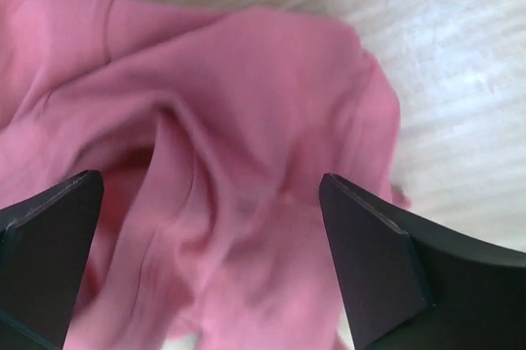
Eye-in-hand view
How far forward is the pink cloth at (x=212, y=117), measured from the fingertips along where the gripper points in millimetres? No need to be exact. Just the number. 20
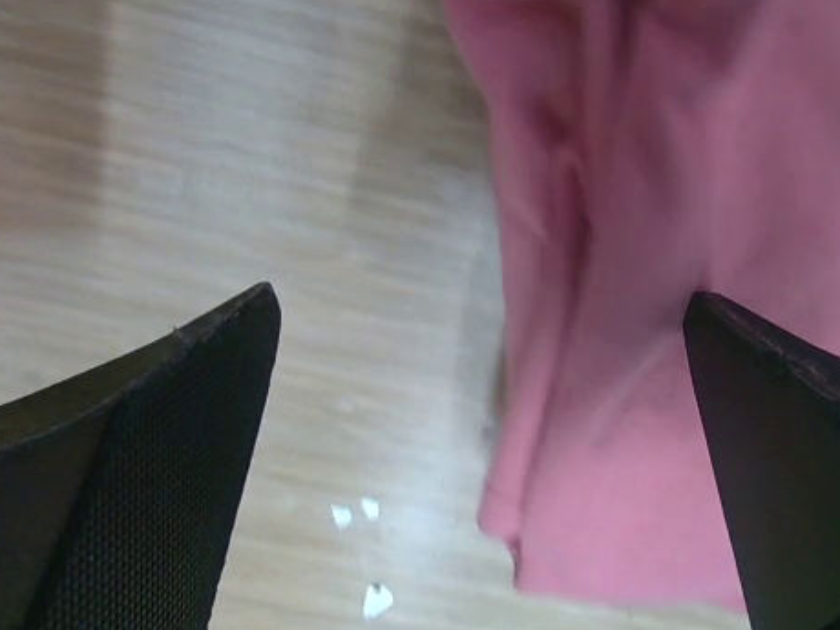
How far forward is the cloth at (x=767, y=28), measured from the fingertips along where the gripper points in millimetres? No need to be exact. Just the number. 35
